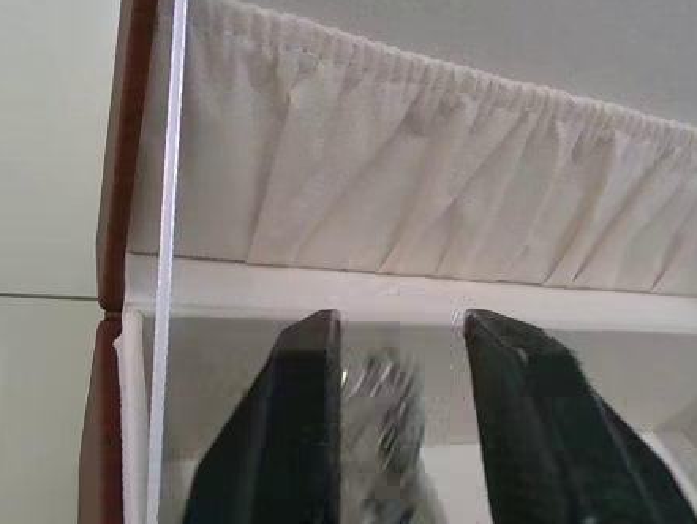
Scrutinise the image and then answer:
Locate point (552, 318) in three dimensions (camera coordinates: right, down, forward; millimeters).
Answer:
(60, 17, 182)

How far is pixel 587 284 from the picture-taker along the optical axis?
0.663ft

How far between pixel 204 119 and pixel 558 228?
0.353 ft

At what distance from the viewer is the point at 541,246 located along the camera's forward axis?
186 mm

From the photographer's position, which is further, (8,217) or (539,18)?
(8,217)

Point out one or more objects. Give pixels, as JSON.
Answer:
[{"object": "chain", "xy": [381, 445]}]

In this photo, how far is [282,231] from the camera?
0.508ft

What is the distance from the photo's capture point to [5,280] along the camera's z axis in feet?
0.639

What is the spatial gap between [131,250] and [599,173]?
5.05 inches

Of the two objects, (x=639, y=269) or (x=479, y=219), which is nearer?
(x=479, y=219)

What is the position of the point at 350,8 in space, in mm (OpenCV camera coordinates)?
(0, -54, 135)

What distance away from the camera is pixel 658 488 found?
0.062 meters

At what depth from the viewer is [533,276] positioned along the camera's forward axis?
0.630ft

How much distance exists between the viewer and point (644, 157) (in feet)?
0.591

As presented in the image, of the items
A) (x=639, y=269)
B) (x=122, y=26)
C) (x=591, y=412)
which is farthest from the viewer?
(x=639, y=269)

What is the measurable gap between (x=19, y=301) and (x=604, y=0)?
18.5cm

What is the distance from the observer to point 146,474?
100 mm

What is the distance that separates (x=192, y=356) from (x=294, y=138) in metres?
0.054
